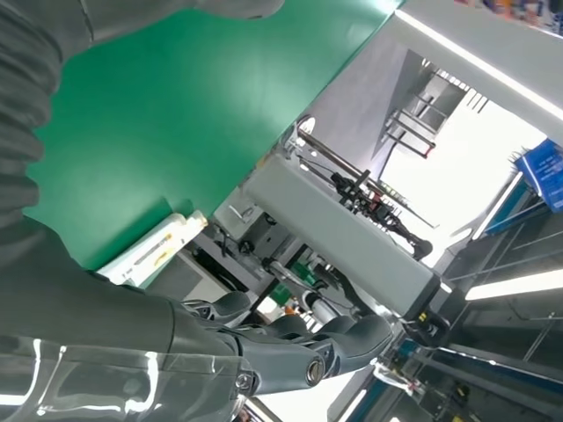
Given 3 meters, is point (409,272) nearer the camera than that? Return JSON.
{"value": true}

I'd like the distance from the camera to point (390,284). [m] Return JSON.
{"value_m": 1.51}

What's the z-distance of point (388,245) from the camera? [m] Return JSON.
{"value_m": 1.52}

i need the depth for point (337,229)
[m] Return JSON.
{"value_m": 1.54}

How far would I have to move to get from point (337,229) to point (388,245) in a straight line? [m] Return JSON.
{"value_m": 0.22}

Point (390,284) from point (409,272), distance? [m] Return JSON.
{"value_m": 0.09}

